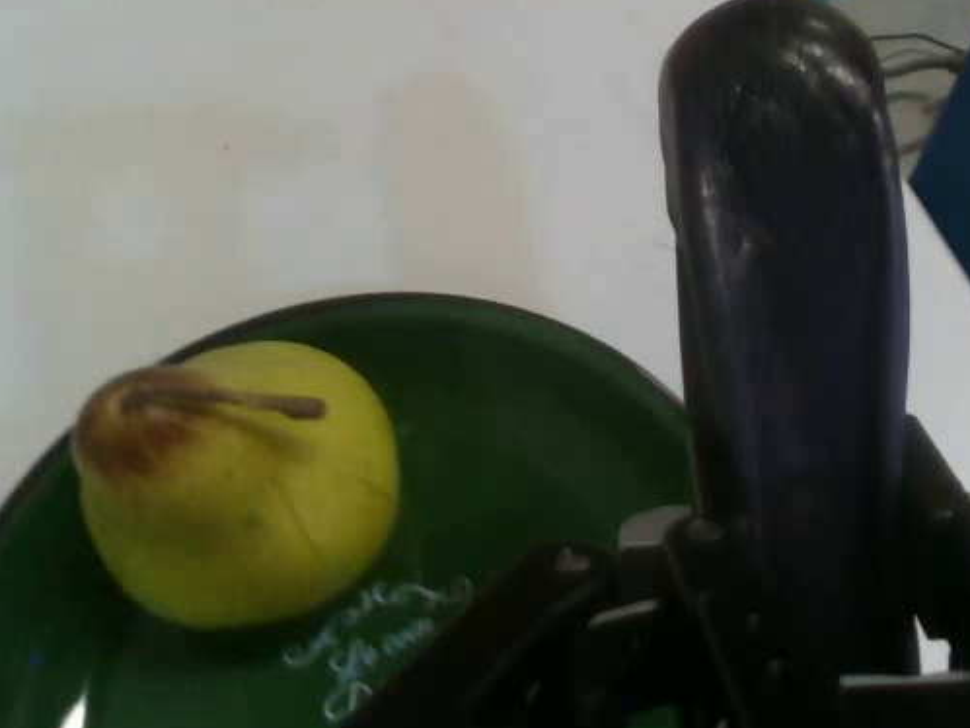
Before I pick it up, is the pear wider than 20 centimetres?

No

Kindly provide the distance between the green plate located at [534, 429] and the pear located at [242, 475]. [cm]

~10.2 centimetres

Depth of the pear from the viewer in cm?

~27.8 centimetres

